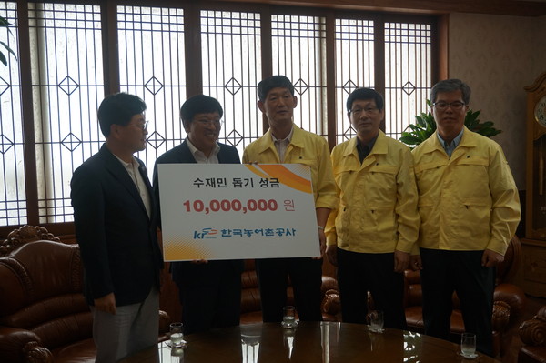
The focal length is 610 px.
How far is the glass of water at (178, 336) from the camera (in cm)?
259.5
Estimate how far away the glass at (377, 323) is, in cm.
270.9
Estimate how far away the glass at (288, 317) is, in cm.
279.7
